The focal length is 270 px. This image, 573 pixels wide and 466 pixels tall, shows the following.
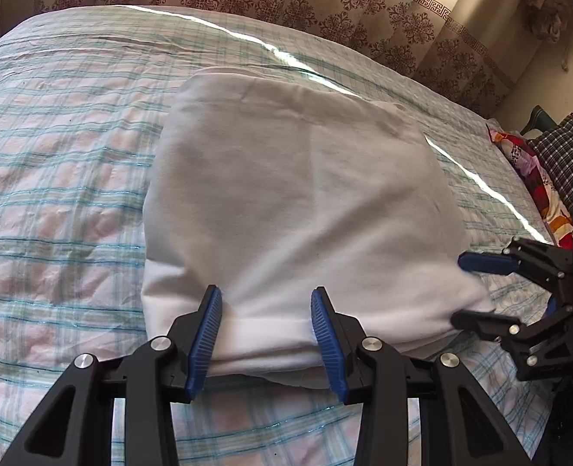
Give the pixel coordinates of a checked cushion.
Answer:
(570, 156)

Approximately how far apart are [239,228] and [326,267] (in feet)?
0.17

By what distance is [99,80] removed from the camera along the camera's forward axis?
0.18m

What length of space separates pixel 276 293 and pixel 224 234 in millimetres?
38

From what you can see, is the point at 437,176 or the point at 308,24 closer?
the point at 437,176

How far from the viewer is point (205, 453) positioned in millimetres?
84

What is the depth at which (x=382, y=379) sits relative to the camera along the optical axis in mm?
66

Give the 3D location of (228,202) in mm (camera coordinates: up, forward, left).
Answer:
(15, 130, 29)

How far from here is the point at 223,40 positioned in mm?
304

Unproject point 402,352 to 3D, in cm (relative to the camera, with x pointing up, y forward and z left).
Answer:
(-7.4, 14.2, -7.3)

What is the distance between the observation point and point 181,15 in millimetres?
311

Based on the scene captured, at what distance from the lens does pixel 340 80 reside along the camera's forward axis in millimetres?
390

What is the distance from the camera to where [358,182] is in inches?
6.48

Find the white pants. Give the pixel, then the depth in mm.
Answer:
[292,213], 143 mm

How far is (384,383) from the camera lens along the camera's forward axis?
2.51 inches

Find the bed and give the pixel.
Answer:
(29,203)

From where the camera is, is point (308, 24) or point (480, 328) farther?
point (308, 24)

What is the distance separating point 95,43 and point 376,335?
41.1cm

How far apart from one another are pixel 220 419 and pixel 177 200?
4.18 inches

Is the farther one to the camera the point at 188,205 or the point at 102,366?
the point at 188,205
